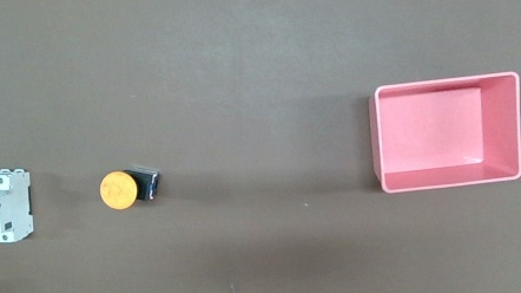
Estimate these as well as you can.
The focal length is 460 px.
the yellow cap near <118, 189> how wide
approximately 38 millimeters
I'd like the distance from the camera to the pink box near <448, 132>.
approximately 527 millimeters
What is the distance between the yellow cap near <118, 189> and the pink box near <448, 132>, measured point to point?
approximately 372 millimeters
